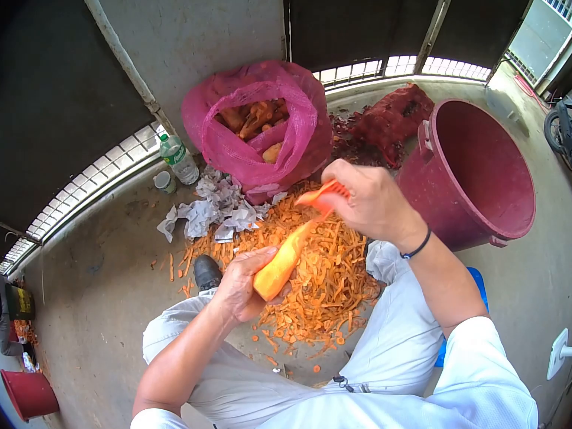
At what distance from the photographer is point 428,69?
1.141 meters

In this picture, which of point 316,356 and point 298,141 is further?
point 316,356

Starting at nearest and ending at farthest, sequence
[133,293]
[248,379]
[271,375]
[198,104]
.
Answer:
[248,379], [271,375], [198,104], [133,293]

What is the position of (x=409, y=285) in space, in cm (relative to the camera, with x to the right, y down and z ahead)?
(21.7, 12.4, 34.6)

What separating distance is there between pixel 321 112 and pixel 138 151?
1.031 m

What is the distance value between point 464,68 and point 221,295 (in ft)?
7.333

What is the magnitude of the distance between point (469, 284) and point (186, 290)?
94.5cm

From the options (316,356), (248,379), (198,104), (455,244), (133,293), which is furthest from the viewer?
(133,293)

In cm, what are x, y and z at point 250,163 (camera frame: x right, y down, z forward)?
(-10.1, -14.6, 63.6)

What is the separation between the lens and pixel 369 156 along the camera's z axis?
101.9cm

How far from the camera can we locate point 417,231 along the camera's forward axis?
0.837 feet

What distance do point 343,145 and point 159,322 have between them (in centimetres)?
101.1

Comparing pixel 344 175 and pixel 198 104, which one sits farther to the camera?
pixel 198 104

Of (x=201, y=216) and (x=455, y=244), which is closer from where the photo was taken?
(x=455, y=244)

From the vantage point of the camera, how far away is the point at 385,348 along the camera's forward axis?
34.0cm

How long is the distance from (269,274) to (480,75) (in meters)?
2.427

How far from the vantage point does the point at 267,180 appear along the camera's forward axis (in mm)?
704

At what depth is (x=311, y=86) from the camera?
651 millimetres

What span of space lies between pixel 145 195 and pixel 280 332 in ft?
3.003

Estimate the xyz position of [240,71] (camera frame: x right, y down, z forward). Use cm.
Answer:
(-16.3, -49.8, 67.3)

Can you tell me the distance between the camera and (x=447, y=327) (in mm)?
276

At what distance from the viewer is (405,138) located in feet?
3.131

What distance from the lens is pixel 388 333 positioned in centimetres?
34.9
